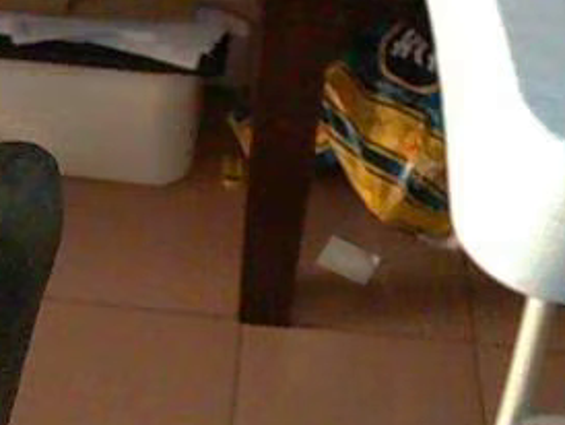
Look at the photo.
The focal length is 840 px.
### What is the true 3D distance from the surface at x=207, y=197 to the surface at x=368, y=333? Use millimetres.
281 millimetres

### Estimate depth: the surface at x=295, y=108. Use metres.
0.738 metres

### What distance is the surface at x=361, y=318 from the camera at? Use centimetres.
100.1 centimetres

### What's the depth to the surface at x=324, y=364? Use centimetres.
95.9 centimetres

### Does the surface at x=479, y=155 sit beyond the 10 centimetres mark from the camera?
yes

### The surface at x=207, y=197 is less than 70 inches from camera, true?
yes

